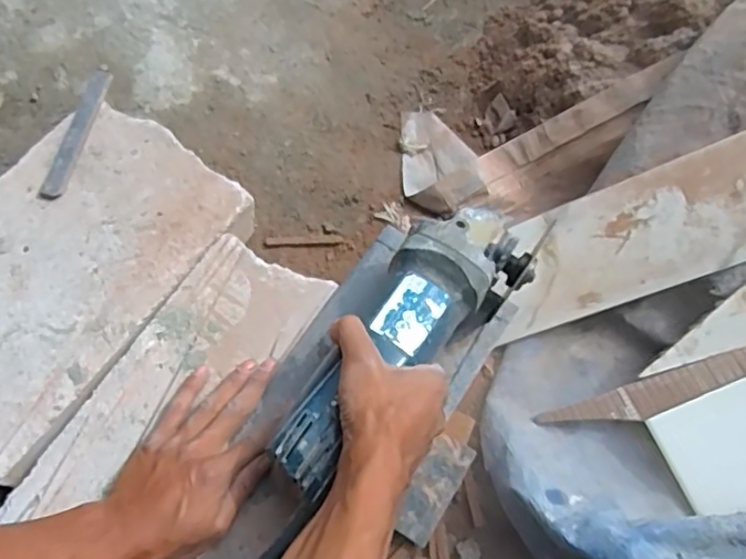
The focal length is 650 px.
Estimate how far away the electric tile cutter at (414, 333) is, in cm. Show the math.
Edges: (503, 219), (272, 453)
Physical size parallel to the image plane ~ 24.2 cm
Apparent size = sqrt((503 - 272)**2 + (453 - 219)**2) = 329 px
Distance from the camera = focal length * physical size / apparent size = 650 * 24.2 / 329 = 47.8 cm
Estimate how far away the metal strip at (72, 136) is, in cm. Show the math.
Edges: (106, 71), (47, 200)
Physical size parallel to the image plane ~ 13.3 cm
Apparent size = sqrt((106 - 47)**2 + (200 - 71)**2) = 142 px
Distance from the camera = focal length * physical size / apparent size = 650 * 13.3 / 142 = 60.9 cm
